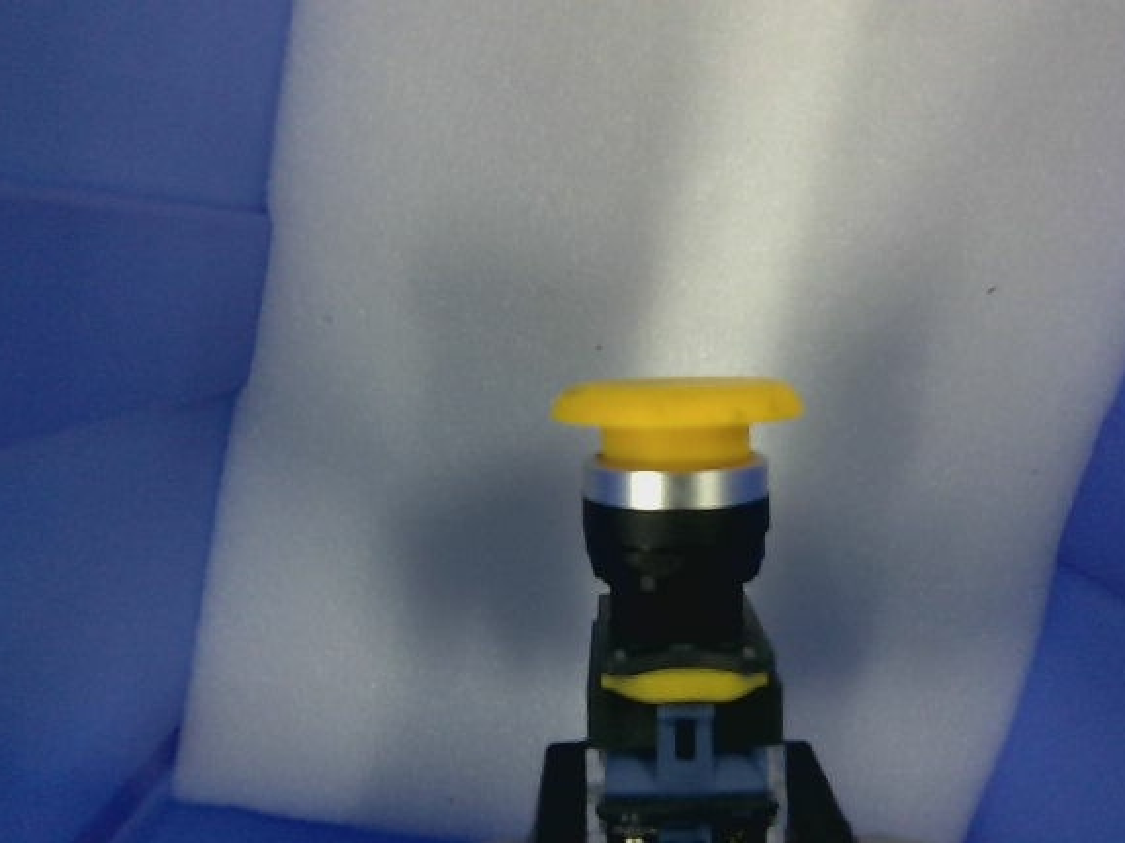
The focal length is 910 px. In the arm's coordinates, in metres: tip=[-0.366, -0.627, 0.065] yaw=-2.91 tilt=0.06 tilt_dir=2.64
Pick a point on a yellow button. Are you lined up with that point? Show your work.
Yellow button: pixel (677, 425)
Where the gripper would land: (677, 796)
Gap right in the image ≈ -0.002 m
Gap up in the image ≈ 0.068 m
Image right, in the arm's axes = (cos(yaw), sin(yaw)) = (cos(-2.91), sin(-2.91)) = (-0.973, -0.230)
Image up, in the arm's axes = (-sin(yaw), cos(yaw)) = (0.230, -0.973)
Move = gap right × image right + gap up × image up = -0.002 × (-0.973, -0.230) + 0.068 × (0.230, -0.973) = (0.018, -0.066) m
Goal = tip + move = (-0.366, -0.627) + (0.018, -0.066) = (-0.348, -0.693) m
Length of the move = √(0.018² + (-0.066)²) = 0.068 m
Lined up (within 0.02 m)? 0.068 ≥ 0.02, so no
